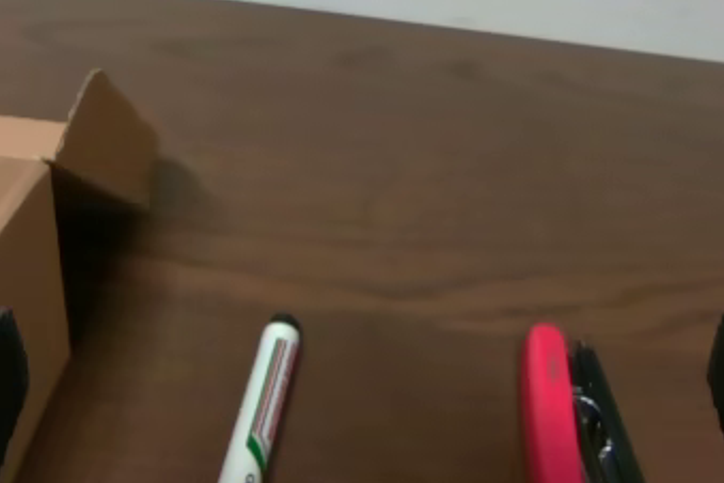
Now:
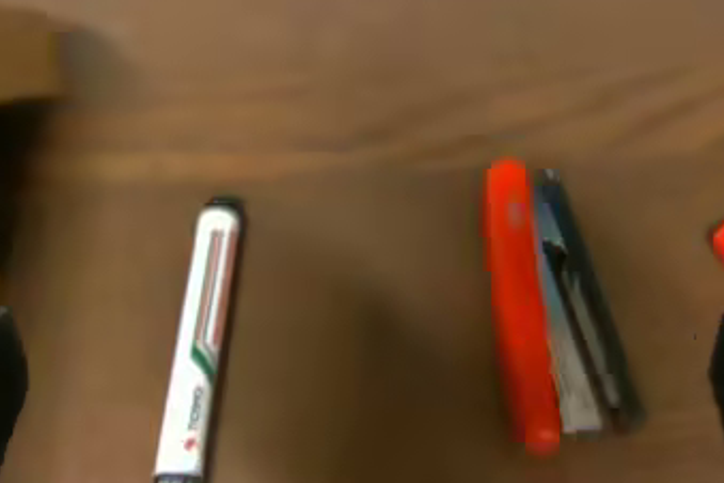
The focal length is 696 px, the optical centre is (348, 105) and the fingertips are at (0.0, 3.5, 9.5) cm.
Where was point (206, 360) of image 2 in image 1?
[259, 451]
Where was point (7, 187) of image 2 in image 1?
[91, 277]
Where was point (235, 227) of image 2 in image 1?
[296, 343]
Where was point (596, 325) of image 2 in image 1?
out of view
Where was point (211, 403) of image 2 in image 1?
out of view
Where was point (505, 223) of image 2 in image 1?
[542, 377]
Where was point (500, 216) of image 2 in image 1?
[538, 371]
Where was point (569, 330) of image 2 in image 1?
out of view
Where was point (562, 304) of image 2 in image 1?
[594, 460]
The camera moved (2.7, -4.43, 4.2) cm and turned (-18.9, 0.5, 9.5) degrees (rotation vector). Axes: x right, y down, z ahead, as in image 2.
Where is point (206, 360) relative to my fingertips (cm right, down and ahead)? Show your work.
Same point in image 1: (259, 451)
Lens distortion: small
Corrected for the turn = (259, 451) rotated by (18.9, -0.5, -9.5) degrees = (297, 207)
Parallax in y = 207 - 360 = -153 px
Pixels from centre = 207 - 105 = 102 px
Depth = (focal length * move down - pixels from centre * move ahead) / parallax = (696 * (-4.43) - 102 * 4.2) / (-153) = (-3083.28 - 428.4) / (-153) = -3511.68 / (-153) = 23.0 cm
Right of the camera = (x - centre x) * depth / focal length = (206 - 348) * 23.0 / 696 = -4.7 cm
Down from the camera = (y - centre y) * depth / focal length = (360 - 105) * 23.0 / 696 = 8.4 cm
From the fingertips = (right, down, depth) - fingertips = (-4.7, 8.4, 23.0) - (0.0, 3.5, 9.5) = (-4.7, 4.9, 13.5) cm
Would the fingertips close on that exact spot? no
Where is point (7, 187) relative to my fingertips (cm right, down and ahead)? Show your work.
Same point in image 1: (91, 277)
Lens distortion: small
Corrected for the turn = (91, 277) rotated by (18.9, -0.5, -9.5) degrees = (105, 84)
Parallax in y = 84 - 187 = -103 px
Pixels from centre = 84 - 105 = -21 px
Depth = (focal length * move down - pixels from centre * move ahead) / parallax = (696 * (-4.43) - (-21) * 4.2) / (-103) = (-3083.28 - (-88.2)) / (-103) = -2995.08 / (-103) = 29.1 cm
Right of the camera = (x - centre x) * depth / focal length = (7 - 348) * 29.1 / 696 = -14.3 cm
Down from the camera = (y - centre y) * depth / focal length = (187 - 105) * 29.1 / 696 = 3.4 cm
From the fingertips = (right, down, depth) - fingertips = (-14.3, 3.4, 29.1) - (0.0, 3.5, 9.5) = (-14.3, -0.1, 19.6) cm
Would the fingertips close on that exact spot? no
